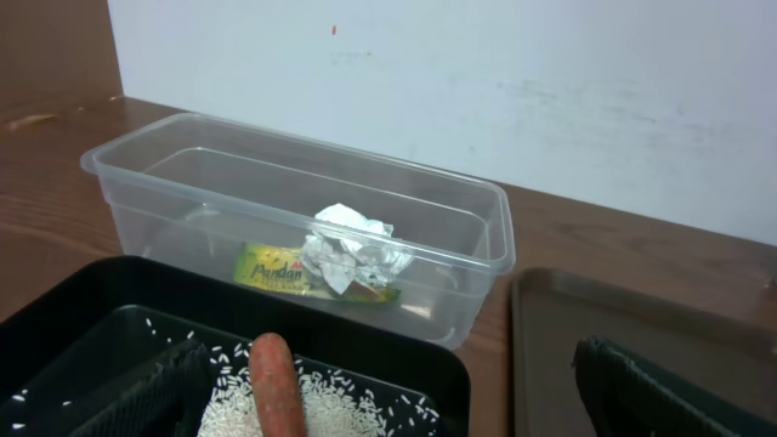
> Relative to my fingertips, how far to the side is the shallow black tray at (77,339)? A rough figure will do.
left 8 inches
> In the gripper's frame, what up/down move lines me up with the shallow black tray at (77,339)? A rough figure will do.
down 5 inches
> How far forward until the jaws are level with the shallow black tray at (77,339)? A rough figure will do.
5 inches
